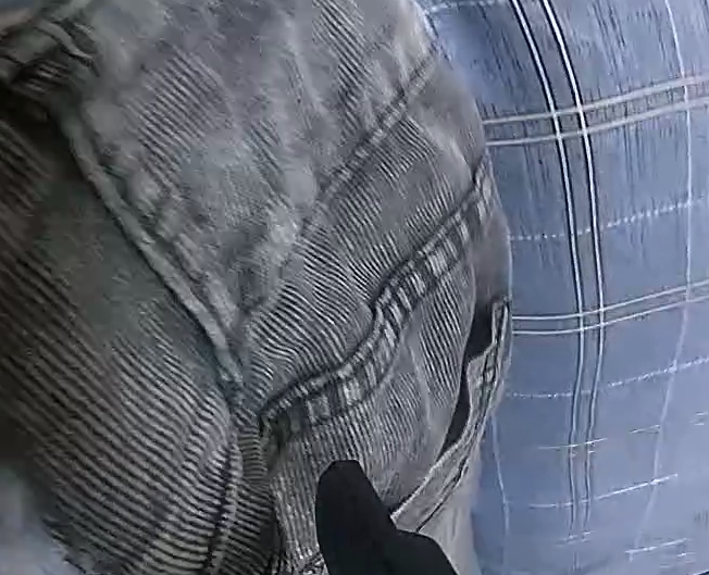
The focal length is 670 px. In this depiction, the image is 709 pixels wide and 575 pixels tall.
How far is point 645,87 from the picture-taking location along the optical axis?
35.7 cm

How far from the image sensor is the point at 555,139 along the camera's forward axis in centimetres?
38.1

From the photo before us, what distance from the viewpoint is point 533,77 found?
35.3 cm

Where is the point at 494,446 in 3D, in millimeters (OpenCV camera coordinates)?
(134, 142, 599)

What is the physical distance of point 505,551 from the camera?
72.4 cm

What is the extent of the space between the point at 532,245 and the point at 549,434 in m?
0.22

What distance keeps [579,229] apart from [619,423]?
0.780 feet

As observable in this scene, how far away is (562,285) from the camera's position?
18.20 inches

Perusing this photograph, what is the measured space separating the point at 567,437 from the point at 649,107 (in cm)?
32.3

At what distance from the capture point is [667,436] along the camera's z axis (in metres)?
0.59

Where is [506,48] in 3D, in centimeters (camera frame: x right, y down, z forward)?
(8.9, -12.6, 34.3)

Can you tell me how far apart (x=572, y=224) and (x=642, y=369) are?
0.18 meters

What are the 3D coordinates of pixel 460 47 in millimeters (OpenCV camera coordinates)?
(63, -127, 345)

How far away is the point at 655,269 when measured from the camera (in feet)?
1.49

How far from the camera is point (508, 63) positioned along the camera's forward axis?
1.146 feet

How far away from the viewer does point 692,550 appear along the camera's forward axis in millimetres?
737
